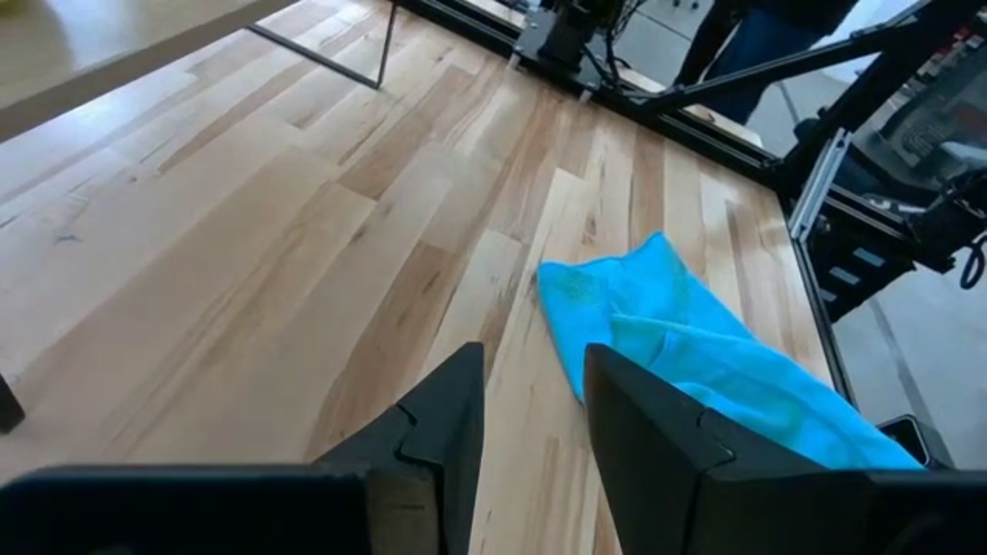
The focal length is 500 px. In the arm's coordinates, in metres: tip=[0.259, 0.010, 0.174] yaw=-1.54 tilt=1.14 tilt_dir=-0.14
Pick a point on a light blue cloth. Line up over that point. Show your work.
Light blue cloth: at (628, 302)
Going straight down, the gripper lands: below the image
Offset right in the image ≈ 0.171 m
Offset up in the image ≈ 0.217 m
Image right, in the arm's axes = (cos(yaw), sin(yaw)) = (cos(-1.54), sin(-1.54)) = (0.031, -1.000)
Image up, in the arm's axes = (-sin(yaw), cos(yaw)) = (1.000, 0.031)
Move = offset right · image right + offset up · image up = 0.171 · (0.031, -1.000) + 0.217 · (1.000, 0.031) = (0.222, -0.164) m
Target = tip + move = (0.259, 0.010) + (0.222, -0.164) = (0.481, -0.154) m
Distance to move = √(0.222² + (-0.164)²) = 0.276 m
Lined up already (within 0.02 m)? 0.276 ≥ 0.02, so no
